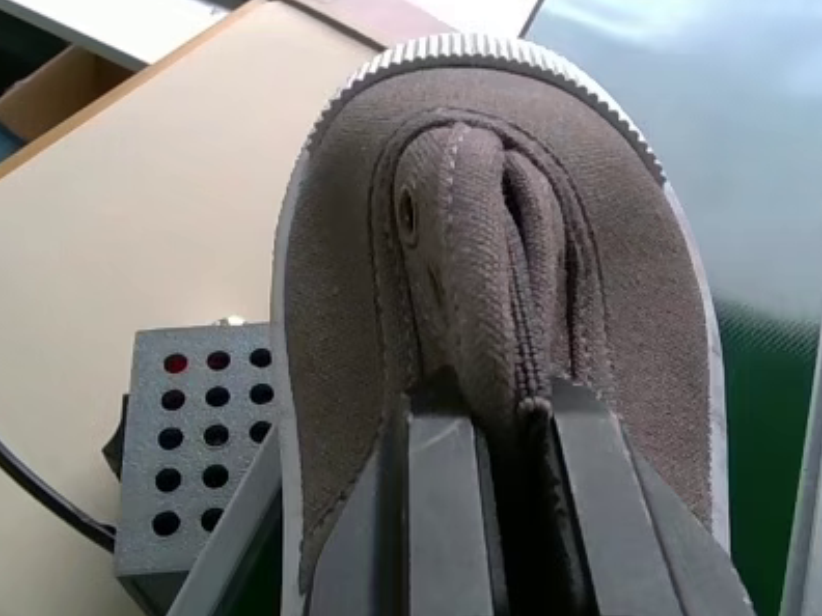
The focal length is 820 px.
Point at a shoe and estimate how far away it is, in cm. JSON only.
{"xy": [484, 227], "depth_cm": 9.7}
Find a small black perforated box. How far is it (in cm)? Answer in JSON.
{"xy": [202, 382], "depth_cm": 17.0}
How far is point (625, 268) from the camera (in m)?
0.118
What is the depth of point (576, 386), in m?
0.091
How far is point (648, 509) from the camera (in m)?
0.071
